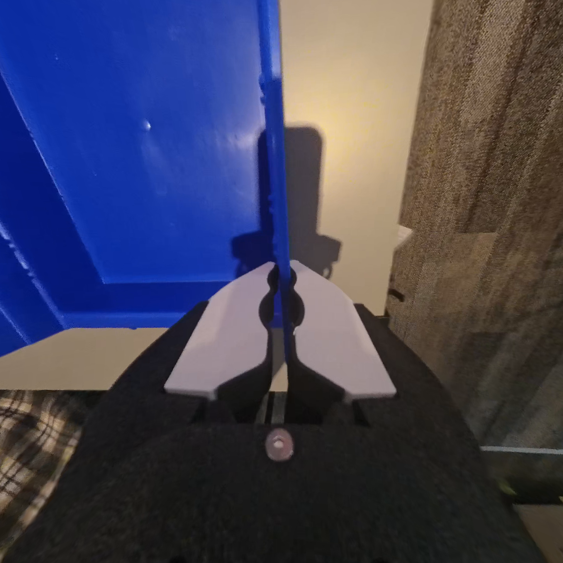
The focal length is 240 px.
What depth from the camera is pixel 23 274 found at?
17.5cm

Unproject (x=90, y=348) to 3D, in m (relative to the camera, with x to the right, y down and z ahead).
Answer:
(-0.238, 0.083, 0.295)

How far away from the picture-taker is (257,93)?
152 mm

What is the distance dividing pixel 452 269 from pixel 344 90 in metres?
1.069

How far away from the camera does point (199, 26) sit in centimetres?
14.0

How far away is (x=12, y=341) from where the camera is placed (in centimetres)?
17.3

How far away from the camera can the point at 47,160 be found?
7.16 inches

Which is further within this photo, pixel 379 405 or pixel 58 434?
pixel 58 434

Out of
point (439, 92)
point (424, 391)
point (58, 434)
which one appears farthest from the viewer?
point (439, 92)

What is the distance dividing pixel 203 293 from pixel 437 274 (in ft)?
3.543

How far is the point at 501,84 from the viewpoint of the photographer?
0.694 metres

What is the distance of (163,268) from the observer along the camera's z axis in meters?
0.219

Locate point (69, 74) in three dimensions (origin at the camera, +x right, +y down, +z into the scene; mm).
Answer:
(-141, -137, 157)

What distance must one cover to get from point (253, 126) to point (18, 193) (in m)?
0.174

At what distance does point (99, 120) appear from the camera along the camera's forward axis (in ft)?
0.552

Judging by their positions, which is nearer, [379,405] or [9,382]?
[379,405]

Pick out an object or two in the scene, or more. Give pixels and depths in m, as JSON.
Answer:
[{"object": "small empty blue bin", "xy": [137, 137], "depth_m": 0.171}]

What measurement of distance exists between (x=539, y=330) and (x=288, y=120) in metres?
1.547
